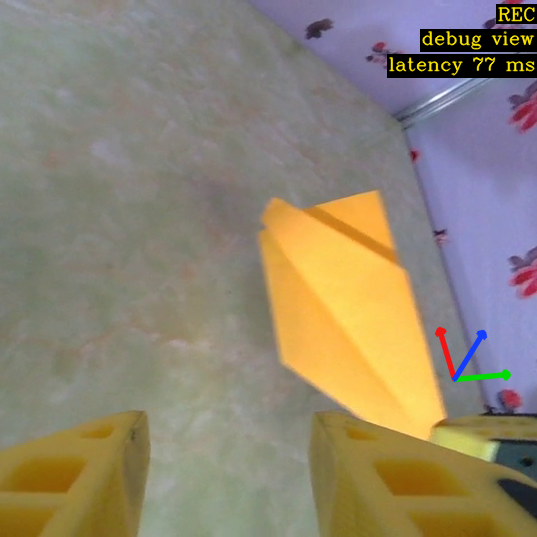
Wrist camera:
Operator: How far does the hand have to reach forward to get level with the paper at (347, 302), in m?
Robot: 0.171m
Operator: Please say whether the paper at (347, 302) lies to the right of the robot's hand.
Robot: yes
